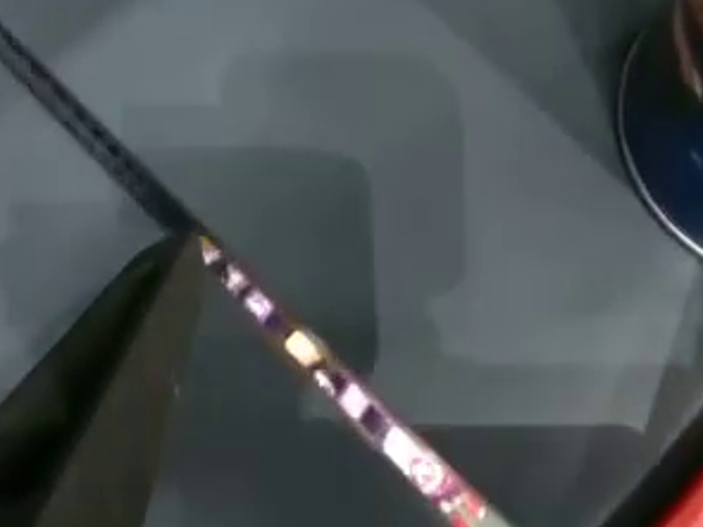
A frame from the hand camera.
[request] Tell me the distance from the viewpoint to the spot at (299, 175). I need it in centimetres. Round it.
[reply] 17
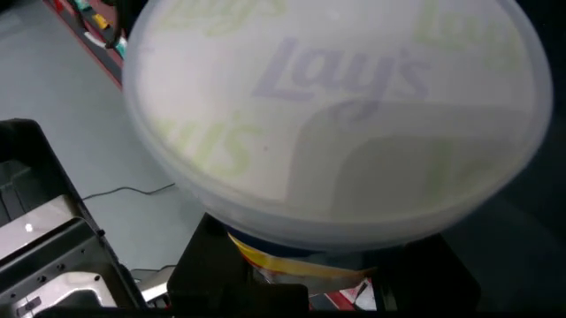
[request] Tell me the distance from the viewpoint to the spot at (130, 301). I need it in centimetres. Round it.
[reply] 37
